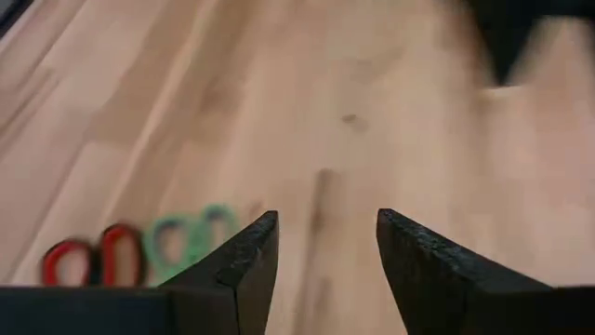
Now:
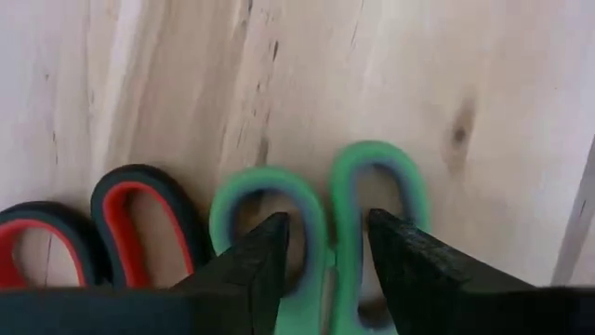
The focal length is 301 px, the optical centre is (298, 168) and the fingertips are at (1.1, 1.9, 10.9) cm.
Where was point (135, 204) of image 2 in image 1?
[117, 241]
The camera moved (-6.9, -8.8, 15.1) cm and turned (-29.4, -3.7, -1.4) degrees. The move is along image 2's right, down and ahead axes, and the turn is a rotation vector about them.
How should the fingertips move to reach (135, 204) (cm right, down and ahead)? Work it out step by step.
Same point in image 1: (117, 241)
Lens distortion: small
With the camera's turn undone = (117, 241) rotated by (29.4, 3.7, 1.4) degrees = (141, 79)
Shift in y = 79 - 204 = -125 px
Pixels from centre = 79 - 168 = -89 px
Depth = (focal length · move down - pixels from centre · move ahead) / shift = (301 · (-8.8) - (-89) · 15.1) / (-125) = (-2648.8 - (-1343.9)) / (-125) = -1304.9 / (-125) = 10.4 cm
Right of the camera = (x - centre x) · depth / focal length = (135 - 298) · 10.4 / 301 = -5.6 cm
Down from the camera = (y - centre y) · depth / focal length = (204 - 168) · 10.4 / 301 = 1.2 cm
From the fingertips = (right, down, depth) - fingertips = (-5.6, 1.2, 10.4) - (1.1, 1.9, 10.9) = (-6.7, -0.7, -0.5) cm
Between the fingers? no
